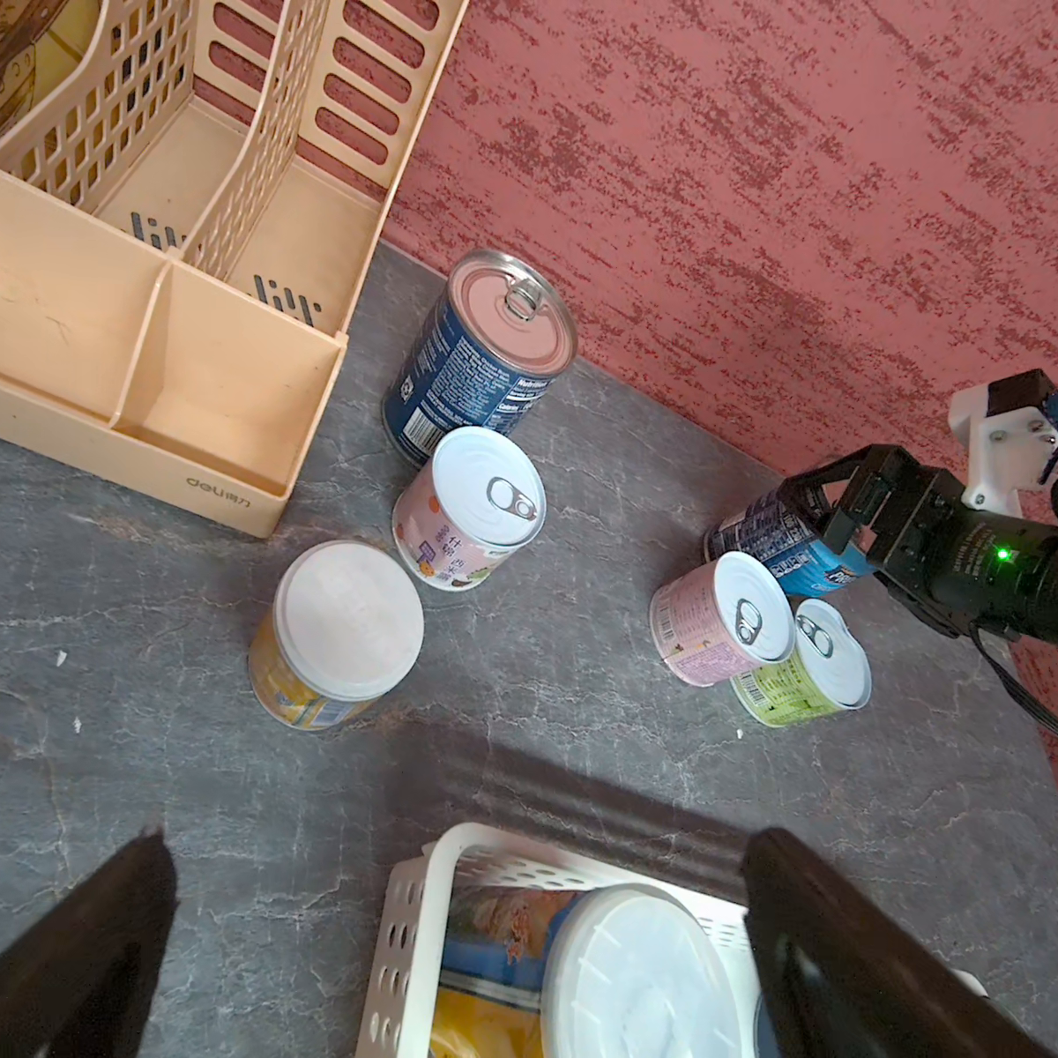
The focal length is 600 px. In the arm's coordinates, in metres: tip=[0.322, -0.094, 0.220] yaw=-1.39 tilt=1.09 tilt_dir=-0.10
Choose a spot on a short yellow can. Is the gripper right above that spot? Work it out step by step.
Short yellow can: at (340, 633)
Going straight down, the gripper lands at: (230, 892)
Gap right in the image ≈ 0.016 m
Gap up in the image ≈ 0.087 m
Image right, in the arm's axes = (cos(yaw), sin(yaw)) = (cos(-1.39), sin(-1.39)) = (0.180, -0.984)
Image up, in the arm's axes = (-sin(yaw), cos(yaw)) = (0.984, 0.180)
Move = gap right * image right + gap up * image up = 0.016 * (0.180, -0.984) + 0.087 * (0.984, 0.180) = (0.088, 0.000) m
Target = tip + move = (0.322, -0.094) + (0.088, 0.000) = (0.410, -0.094) m
Distance to move = sqrt(0.088^2 + 0.000^2) = 0.088 m
Lined up (within 0.02 m)? 0.088 >= 0.02, so no
